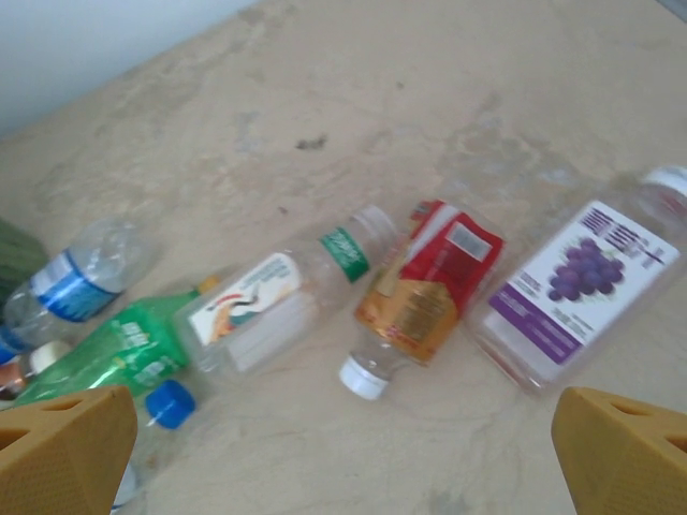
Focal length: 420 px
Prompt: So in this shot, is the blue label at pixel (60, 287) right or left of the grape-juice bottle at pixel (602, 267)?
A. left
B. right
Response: A.

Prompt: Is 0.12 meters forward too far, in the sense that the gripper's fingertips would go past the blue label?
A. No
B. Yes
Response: A.

